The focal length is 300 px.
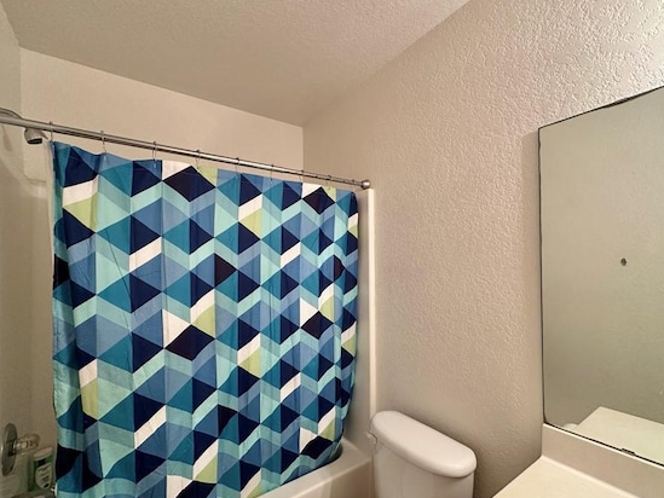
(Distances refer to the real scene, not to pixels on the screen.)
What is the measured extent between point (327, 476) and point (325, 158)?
1.67m

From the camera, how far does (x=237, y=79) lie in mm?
1563

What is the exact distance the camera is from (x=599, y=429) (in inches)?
30.0

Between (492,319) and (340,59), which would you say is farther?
(340,59)

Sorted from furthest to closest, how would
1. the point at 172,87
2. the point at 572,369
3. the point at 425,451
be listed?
the point at 172,87 > the point at 425,451 > the point at 572,369

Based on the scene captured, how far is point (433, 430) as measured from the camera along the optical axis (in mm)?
1092

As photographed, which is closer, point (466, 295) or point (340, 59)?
point (466, 295)

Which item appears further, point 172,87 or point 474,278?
point 172,87

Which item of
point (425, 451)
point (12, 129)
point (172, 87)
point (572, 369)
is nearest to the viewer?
point (572, 369)

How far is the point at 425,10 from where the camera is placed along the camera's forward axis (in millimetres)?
1142

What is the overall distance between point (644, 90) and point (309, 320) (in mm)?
1273

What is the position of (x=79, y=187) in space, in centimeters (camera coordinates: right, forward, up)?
(-76, 92, 18)

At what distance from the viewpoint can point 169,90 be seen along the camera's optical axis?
165 centimetres

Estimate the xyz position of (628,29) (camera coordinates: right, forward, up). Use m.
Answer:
(0.74, 0.76, 0.54)

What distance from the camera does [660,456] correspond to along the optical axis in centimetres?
66

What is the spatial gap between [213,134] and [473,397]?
1852mm

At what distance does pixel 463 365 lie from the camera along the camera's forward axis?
1.06m

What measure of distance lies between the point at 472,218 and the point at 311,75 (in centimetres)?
107

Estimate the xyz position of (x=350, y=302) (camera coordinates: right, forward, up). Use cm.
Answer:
(9, 147, -27)

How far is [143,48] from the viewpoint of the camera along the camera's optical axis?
4.41 feet

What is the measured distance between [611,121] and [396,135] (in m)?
0.76

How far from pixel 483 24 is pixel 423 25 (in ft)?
0.80

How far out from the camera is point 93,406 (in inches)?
35.5
